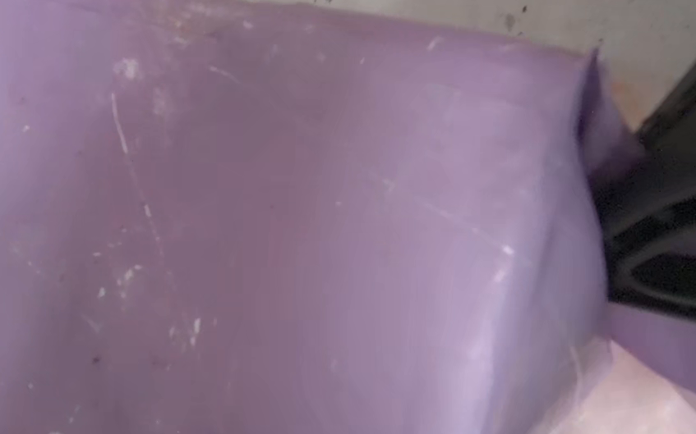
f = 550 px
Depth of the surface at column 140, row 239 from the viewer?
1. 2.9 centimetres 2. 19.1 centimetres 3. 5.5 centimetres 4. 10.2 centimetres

4. 10.2 centimetres

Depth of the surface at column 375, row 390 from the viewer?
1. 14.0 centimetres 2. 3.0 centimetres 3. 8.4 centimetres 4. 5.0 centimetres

3. 8.4 centimetres

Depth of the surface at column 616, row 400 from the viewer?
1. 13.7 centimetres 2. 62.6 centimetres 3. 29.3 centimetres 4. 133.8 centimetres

1. 13.7 centimetres

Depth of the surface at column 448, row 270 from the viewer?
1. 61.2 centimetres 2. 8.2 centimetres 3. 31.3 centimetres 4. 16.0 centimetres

2. 8.2 centimetres

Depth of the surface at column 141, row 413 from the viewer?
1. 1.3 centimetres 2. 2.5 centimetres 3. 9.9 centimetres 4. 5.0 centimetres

3. 9.9 centimetres

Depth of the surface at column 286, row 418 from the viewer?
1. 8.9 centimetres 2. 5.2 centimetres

1. 8.9 centimetres

